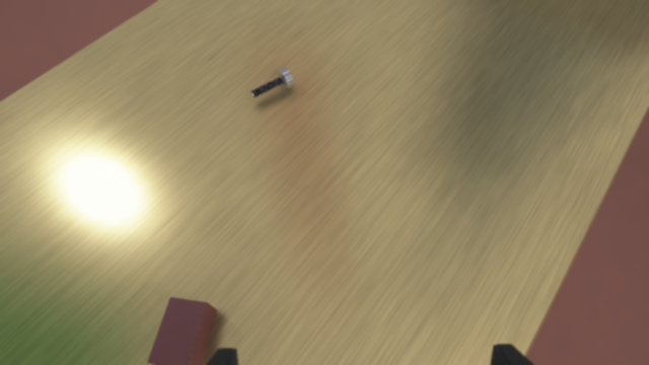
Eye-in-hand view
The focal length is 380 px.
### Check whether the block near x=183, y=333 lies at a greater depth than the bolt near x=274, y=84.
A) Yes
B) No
B

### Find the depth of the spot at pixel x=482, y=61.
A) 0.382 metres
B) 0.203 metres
A

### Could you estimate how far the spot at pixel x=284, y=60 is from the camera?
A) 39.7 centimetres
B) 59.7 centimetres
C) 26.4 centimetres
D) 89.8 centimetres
A

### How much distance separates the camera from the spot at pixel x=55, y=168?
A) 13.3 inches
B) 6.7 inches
A

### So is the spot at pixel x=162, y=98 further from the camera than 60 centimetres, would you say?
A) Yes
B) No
B

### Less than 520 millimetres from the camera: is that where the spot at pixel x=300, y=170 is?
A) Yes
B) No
A

